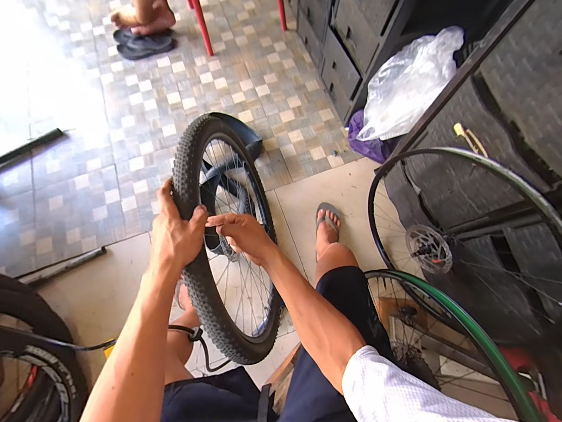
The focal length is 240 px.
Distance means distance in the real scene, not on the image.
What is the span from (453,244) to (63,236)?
5.134 ft

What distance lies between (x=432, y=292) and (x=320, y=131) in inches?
35.62

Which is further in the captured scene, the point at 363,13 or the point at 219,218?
the point at 363,13

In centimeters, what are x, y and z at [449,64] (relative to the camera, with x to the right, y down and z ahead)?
(47.5, -41.2, 66.6)

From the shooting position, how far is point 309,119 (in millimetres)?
1234

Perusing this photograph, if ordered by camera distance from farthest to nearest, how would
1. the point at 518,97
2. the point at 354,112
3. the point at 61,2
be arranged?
the point at 61,2 → the point at 354,112 → the point at 518,97

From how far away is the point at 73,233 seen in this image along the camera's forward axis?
1088 mm

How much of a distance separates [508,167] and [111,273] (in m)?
1.387

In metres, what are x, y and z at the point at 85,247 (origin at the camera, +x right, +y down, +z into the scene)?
(-0.884, 0.165, 1.070)

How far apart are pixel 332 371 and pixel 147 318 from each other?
11.50 inches

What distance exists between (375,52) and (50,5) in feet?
6.981

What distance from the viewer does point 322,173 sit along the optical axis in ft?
3.723

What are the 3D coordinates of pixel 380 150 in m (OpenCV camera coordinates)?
(0.442, -0.267, 1.050)

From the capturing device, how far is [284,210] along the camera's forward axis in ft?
3.567

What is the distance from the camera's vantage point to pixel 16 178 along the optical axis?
1.180 metres

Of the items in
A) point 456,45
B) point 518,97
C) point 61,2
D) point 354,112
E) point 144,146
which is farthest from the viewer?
point 61,2

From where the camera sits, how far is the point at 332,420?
0.405 metres

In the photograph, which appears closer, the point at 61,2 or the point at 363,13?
the point at 363,13

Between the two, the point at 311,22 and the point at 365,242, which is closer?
the point at 365,242

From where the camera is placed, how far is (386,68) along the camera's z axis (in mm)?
768

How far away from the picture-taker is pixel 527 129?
1.546 ft

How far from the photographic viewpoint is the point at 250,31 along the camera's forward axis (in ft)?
4.698

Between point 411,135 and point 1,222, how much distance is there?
5.944ft
